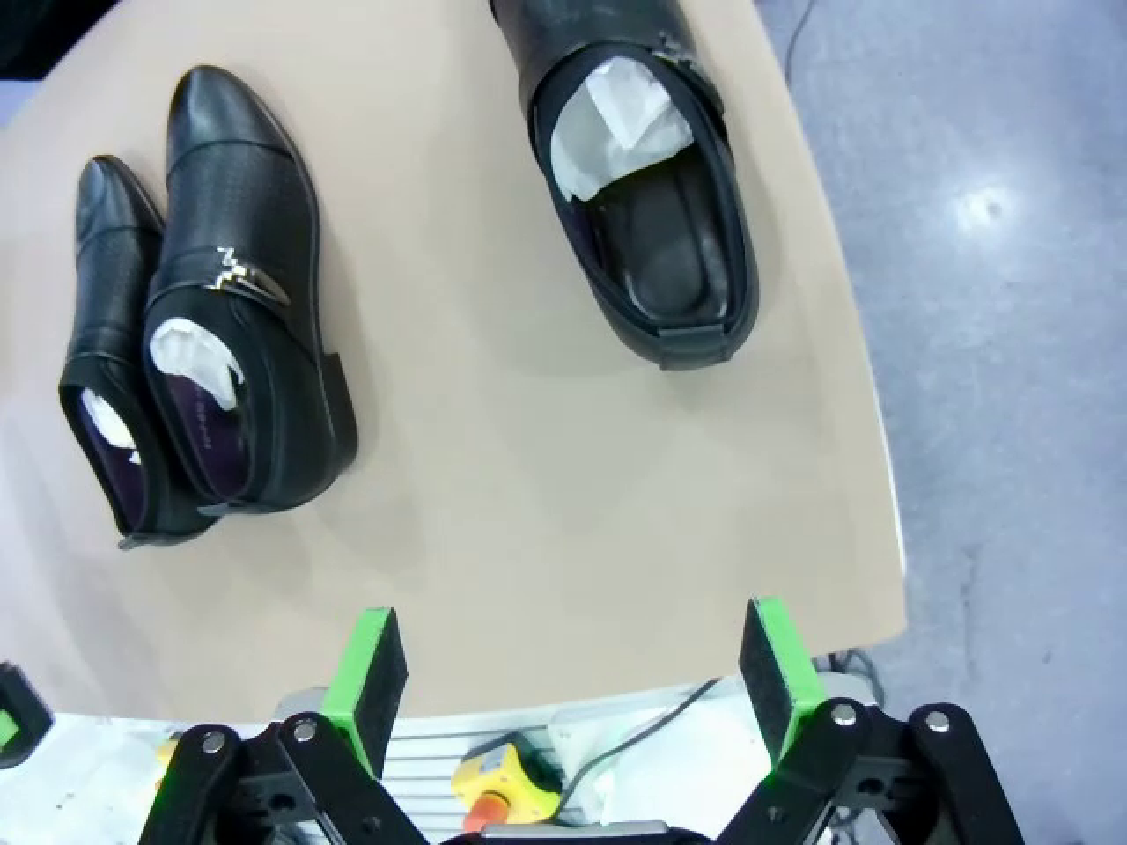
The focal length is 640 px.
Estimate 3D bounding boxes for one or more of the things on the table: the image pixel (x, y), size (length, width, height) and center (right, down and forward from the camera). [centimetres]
- black leather shoe: [249, 395]; [25.7, 8.4, 9.4]; [-18.1, -8.6, 30.8] cm

